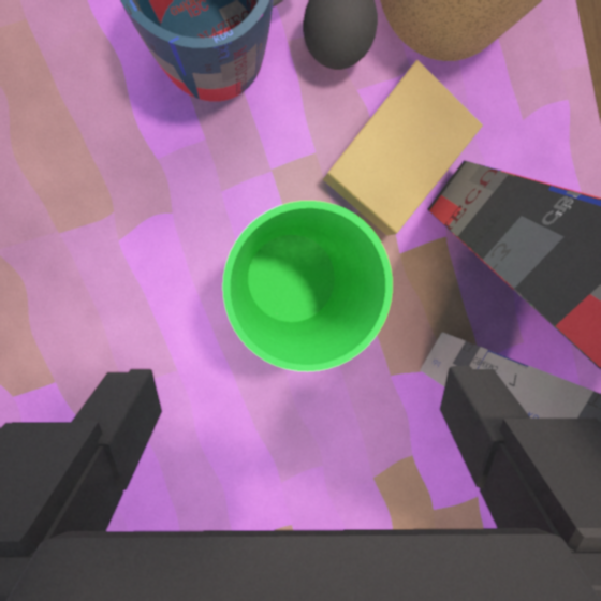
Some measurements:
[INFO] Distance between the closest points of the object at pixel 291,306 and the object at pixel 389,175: 3.1 centimetres
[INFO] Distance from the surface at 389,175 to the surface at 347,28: 8.0 centimetres
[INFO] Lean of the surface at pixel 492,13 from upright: 1°
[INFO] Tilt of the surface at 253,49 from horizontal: 88°
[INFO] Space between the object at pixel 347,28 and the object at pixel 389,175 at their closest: 2.5 centimetres
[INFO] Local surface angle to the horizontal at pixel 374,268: 88°
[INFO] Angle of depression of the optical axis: 81°
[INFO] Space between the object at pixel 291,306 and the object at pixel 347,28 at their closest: 9.4 centimetres
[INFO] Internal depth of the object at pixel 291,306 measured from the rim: 8.1 centimetres
